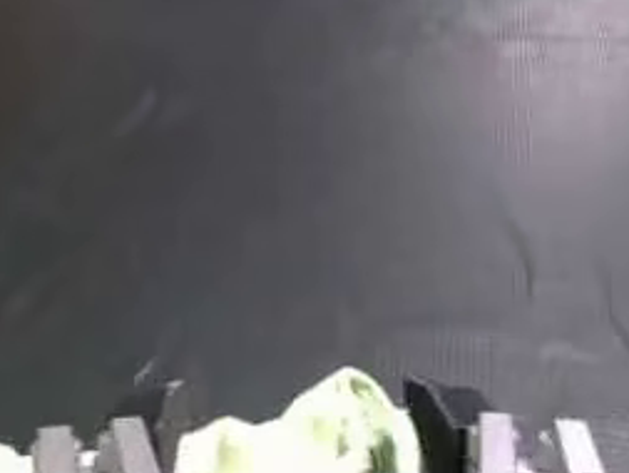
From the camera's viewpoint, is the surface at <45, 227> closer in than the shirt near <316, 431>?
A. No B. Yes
A.

